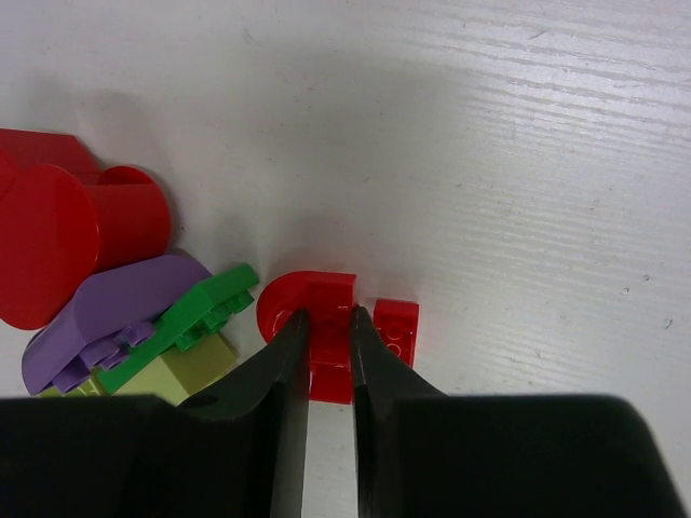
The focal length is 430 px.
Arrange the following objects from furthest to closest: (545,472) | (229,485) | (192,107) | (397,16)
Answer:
1. (192,107)
2. (397,16)
3. (229,485)
4. (545,472)

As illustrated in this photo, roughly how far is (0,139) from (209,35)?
0.241 ft

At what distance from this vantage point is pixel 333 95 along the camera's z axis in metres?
0.140

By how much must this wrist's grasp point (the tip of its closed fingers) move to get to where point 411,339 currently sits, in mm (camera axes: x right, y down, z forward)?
(28, 9, 4)

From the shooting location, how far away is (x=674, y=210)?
0.133m

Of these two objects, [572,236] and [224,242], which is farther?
[224,242]

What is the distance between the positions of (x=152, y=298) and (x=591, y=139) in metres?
0.147

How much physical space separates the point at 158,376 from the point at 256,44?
0.118 meters

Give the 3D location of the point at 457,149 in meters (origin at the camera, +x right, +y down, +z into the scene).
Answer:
(0.036, -0.037, 0.138)

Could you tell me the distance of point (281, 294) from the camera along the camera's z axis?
151mm

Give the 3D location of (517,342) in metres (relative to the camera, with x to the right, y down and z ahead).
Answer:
(0.063, 0.030, 0.157)

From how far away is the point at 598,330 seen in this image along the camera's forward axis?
0.491ft

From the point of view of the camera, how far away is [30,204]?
0.425ft

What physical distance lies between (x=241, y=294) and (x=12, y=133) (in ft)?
0.295

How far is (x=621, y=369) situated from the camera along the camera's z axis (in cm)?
15.3

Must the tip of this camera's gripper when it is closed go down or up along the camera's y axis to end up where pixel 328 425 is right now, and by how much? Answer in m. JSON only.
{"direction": "down", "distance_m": 0.052}

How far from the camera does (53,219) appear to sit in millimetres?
128

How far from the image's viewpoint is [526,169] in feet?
0.448

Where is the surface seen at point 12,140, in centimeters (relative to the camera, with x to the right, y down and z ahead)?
(-10.7, -3.9, 13.5)

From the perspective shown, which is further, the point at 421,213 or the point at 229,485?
the point at 421,213

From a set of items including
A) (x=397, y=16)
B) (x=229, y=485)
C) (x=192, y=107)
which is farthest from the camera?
(x=192, y=107)

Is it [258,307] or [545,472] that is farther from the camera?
[258,307]

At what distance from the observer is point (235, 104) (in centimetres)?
14.6

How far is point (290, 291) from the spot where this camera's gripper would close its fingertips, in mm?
17

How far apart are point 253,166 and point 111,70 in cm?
6.1

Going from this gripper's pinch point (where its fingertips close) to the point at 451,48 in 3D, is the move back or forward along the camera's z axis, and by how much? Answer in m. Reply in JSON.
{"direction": "back", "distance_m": 0.020}

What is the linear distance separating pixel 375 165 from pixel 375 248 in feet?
0.097
